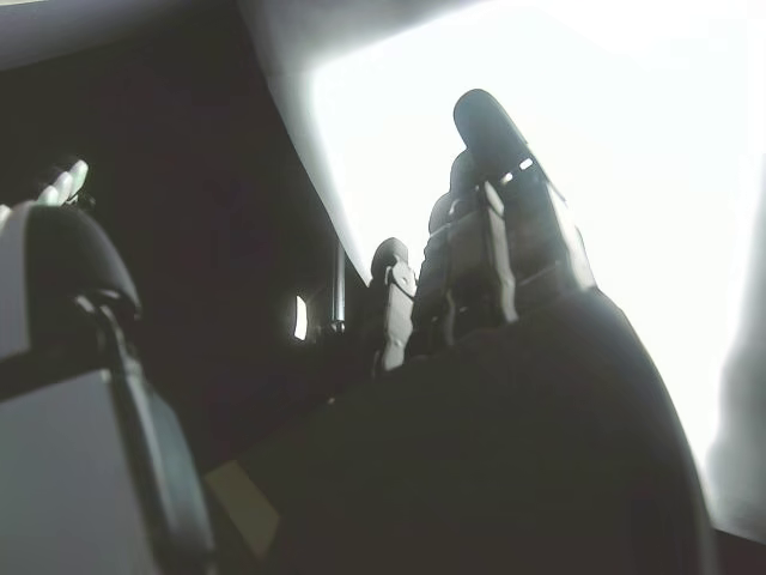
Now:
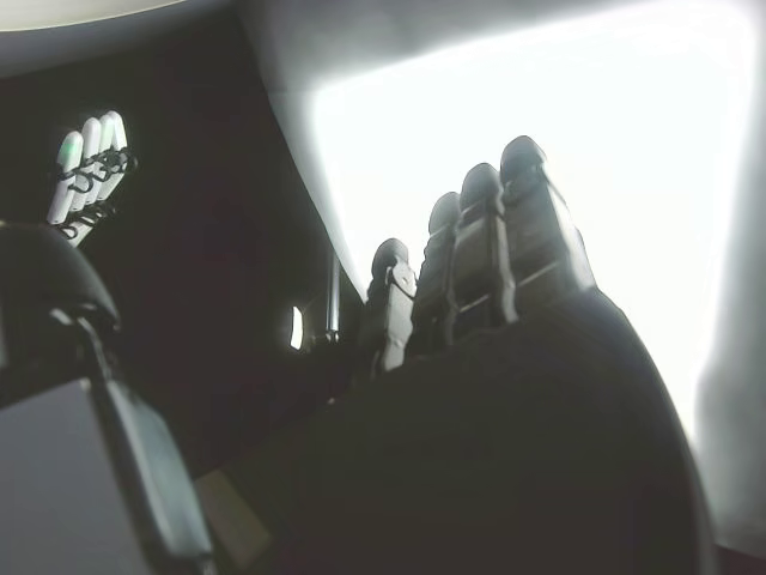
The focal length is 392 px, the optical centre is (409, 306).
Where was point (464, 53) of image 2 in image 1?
[464, 19]
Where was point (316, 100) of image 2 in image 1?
[315, 80]
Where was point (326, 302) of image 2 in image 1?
[331, 291]
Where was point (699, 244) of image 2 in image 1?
[722, 217]
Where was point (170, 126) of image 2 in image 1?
[169, 115]
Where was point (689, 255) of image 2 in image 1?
[711, 229]
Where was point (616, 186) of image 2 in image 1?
[631, 156]
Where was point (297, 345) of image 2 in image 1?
[301, 336]
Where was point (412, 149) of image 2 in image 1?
[413, 126]
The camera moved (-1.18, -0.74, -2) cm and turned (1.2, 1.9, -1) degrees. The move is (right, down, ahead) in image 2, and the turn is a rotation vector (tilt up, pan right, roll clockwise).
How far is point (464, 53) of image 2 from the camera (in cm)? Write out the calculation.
In image 1: (464, 19)
Lens distortion: small
With the camera's turn undone = (464, 19) rotated by (-1.2, -1.9, 1) degrees = (455, 33)
Parallax in y = 33 - 53 = -20 px
Pixels from centre = 33 - 306 = -273 px
Depth = (focal length * move down - pixels from centre * move ahead) / parallax = (392 * (-0.74) - (-273) * (-2)) / (-20) = (-290.08 - 546) / (-20) = -836.08 / (-20) = 41.8 cm
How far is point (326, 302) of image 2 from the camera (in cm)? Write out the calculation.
In image 1: (331, 291)
Lens distortion: small
With the camera's turn undone = (331, 291) rotated by (-1.2, -1.9, 1) degrees = (318, 298)
Parallax in x = 318 - 326 = -8 px, too small to triangulate
Depth by eye ≈ 76.9 cm
